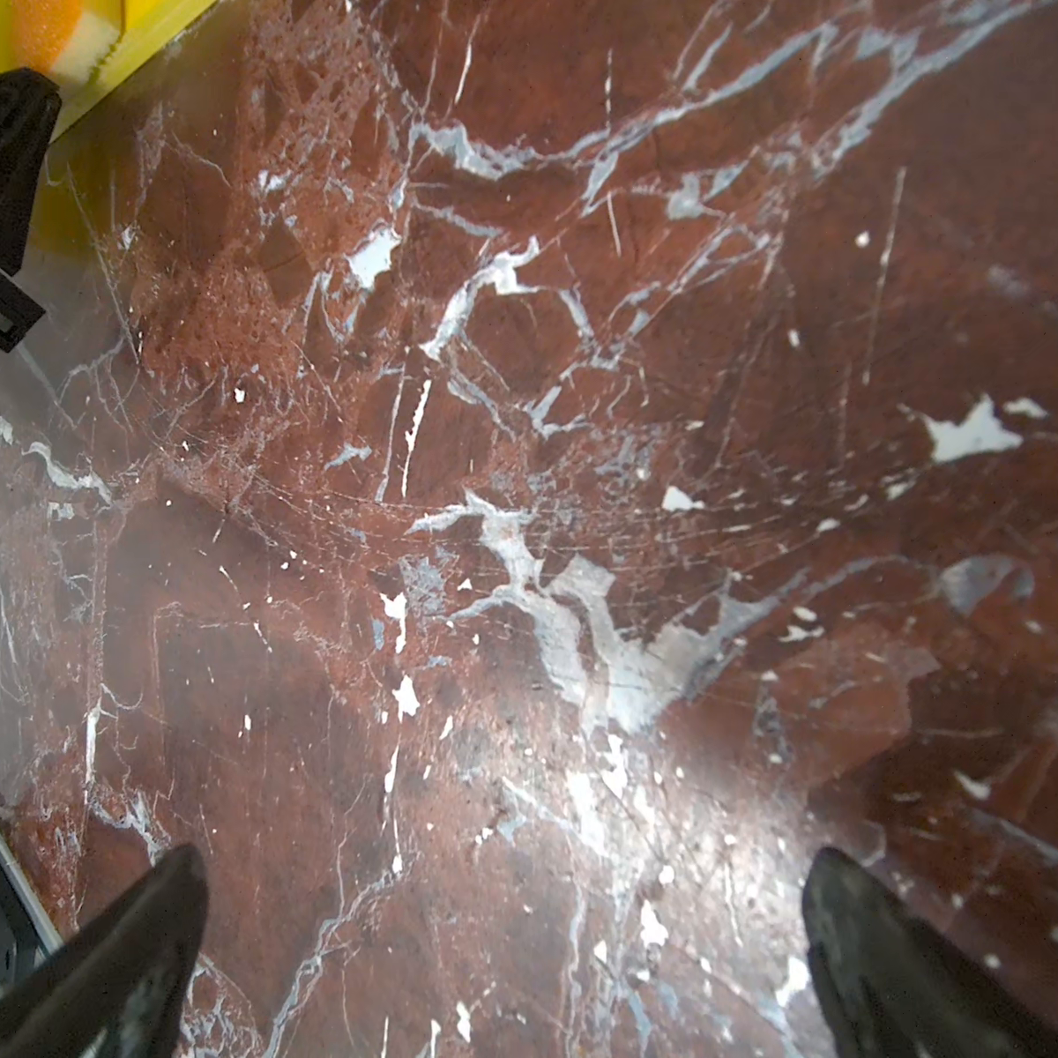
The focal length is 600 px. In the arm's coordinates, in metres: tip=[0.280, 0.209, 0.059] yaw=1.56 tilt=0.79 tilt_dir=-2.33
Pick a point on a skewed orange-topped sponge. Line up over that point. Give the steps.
Skewed orange-topped sponge: pixel (81, 34)
Where the gripper would land: (623, 778)
Error right in the picture ~ -0.234 m
Error up in the picture ~ 0.261 m
Picture right, in the arm's axes = (cos(yaw), sin(yaw)) = (cos(1.56), sin(1.56)) = (0.011, 1.000)
Picture up, in the arm's axes = (-sin(yaw), cos(yaw)) = (-1.000, 0.011)
Move = error right * picture right + error up * picture up = -0.234 * (0.011, 1.000) + 0.261 * (-1.000, 0.011) = (-0.264, -0.231) m
New position = tip + move = (0.280, 0.209) + (-0.264, -0.231) = (0.016, -0.022) m
Length of the move = sqrt((-0.264)**2 + (-0.231)**2) = 0.351 m
Lined up before moving (within 0.02 m)? 0.351 >= 0.02, so no
